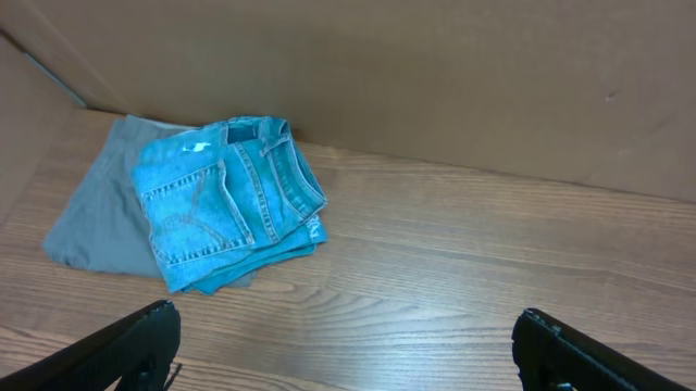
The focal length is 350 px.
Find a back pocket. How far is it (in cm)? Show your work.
Location: (199, 228)
Endpoints: (150, 236), (234, 203)
Span in the image = sqrt((234 - 150)^2 + (236 - 203)^2) = 90 px
Real span: about 12.1 cm
Depth = focal length * real span / span in the image = 350 * 12.1 / 90 = 47.1 cm
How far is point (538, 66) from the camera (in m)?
0.413
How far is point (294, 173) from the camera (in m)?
0.504
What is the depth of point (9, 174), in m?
0.558
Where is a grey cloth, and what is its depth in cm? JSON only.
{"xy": [95, 242], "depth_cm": 50.7}
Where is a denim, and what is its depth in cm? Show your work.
Location: (231, 194)
Endpoints: (151, 228), (313, 174)
Span in the image = sqrt((313 - 151)^2 + (228 - 174)^2) = 171 px
Real span: about 23.4 cm
Depth = focal length * real span / span in the image = 350 * 23.4 / 171 = 47.9 cm
